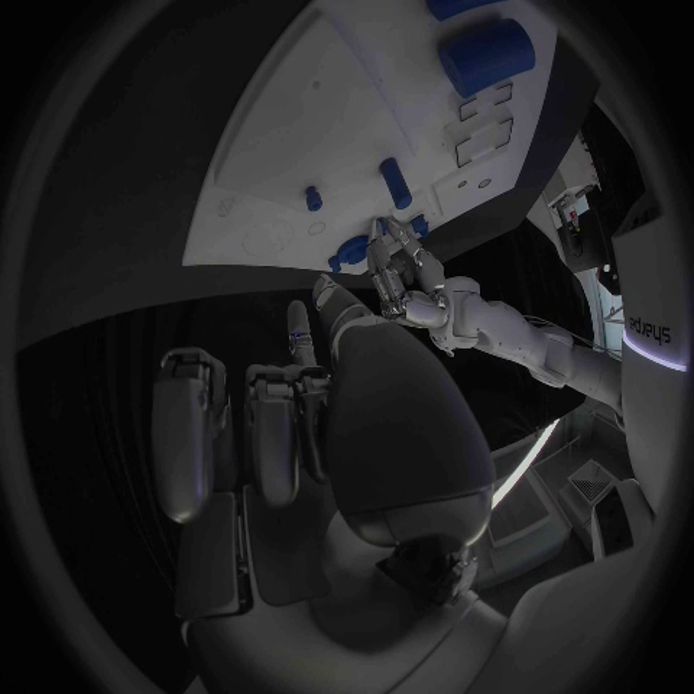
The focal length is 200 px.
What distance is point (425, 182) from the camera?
203 millimetres

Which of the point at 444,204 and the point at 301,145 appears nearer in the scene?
the point at 301,145

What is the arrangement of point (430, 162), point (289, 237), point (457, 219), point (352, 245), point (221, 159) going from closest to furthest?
point (221, 159) → point (430, 162) → point (289, 237) → point (352, 245) → point (457, 219)

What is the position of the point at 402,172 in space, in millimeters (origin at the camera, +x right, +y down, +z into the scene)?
(60, -138, 159)

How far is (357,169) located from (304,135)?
62 millimetres

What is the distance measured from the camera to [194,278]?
0.203 m

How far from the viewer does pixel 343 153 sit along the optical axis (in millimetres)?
121

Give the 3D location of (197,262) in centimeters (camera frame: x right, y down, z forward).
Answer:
(-16.6, -7.7, 17.9)

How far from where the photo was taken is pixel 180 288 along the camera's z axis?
0.663 ft

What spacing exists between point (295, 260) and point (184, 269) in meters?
0.160

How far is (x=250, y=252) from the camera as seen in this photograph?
21.3cm

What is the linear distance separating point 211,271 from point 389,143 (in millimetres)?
231

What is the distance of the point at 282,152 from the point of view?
101 mm

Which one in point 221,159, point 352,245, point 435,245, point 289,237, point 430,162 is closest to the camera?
point 221,159

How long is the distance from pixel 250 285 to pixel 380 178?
0.785 ft

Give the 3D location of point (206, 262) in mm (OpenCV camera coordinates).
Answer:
(-159, -78, 186)

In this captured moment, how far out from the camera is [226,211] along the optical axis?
5.51 inches

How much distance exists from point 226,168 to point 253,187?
0.027m

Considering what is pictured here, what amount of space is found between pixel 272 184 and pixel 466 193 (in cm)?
28.6

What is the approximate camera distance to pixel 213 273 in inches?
8.60

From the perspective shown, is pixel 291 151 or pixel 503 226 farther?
pixel 503 226

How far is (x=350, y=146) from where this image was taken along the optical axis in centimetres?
11.6

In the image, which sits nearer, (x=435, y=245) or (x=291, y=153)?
(x=291, y=153)
